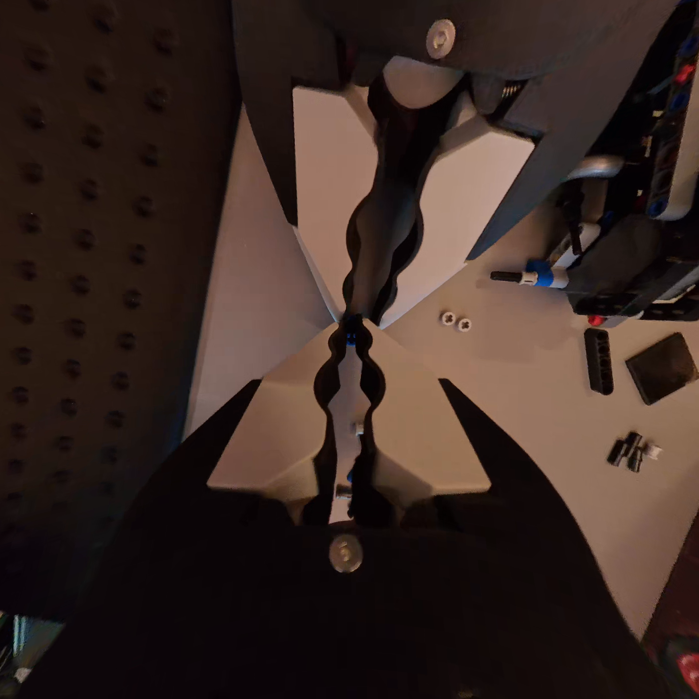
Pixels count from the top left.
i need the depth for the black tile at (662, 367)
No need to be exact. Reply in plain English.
The depth of the black tile at (662, 367) is 7 inches.
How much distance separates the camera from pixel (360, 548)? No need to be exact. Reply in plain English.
Pixel (360, 548) lies at roughly 2 inches from the camera.
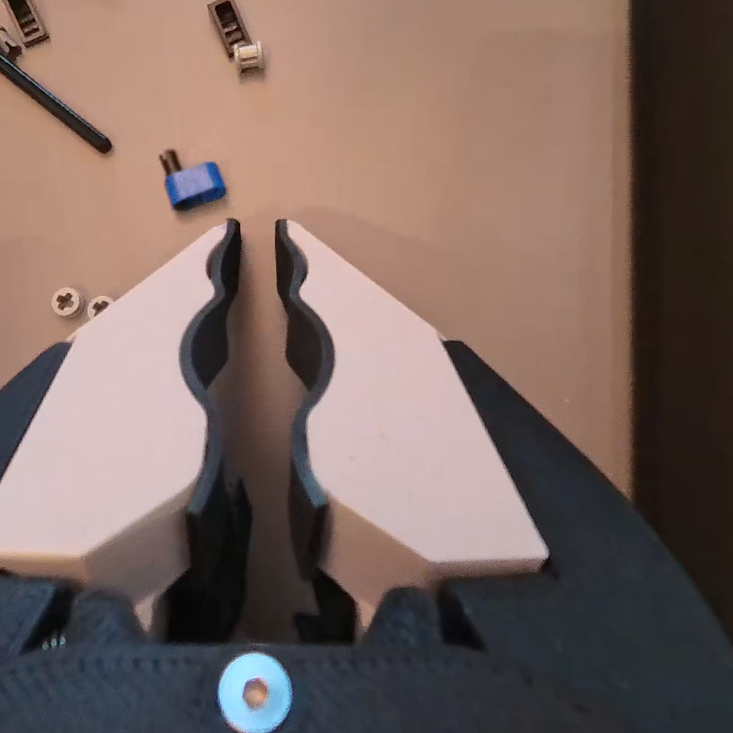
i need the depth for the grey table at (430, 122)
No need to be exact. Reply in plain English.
The depth of the grey table at (430, 122) is 6 inches.
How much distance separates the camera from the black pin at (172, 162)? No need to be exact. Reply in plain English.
The black pin at (172, 162) lies at roughly 6 inches from the camera.
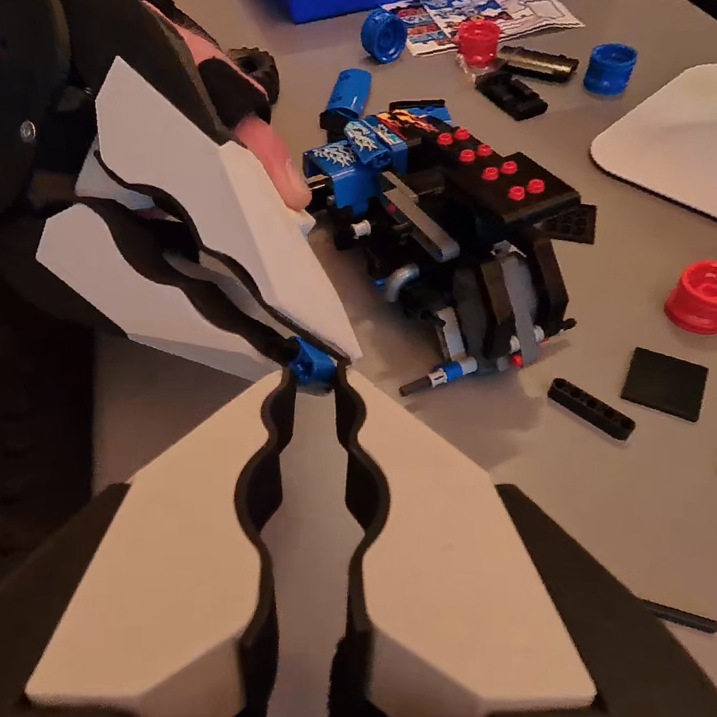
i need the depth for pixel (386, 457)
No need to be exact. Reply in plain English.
The depth of pixel (386, 457) is 4 inches.
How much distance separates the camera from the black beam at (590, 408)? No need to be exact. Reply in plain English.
The black beam at (590, 408) lies at roughly 10 inches from the camera.
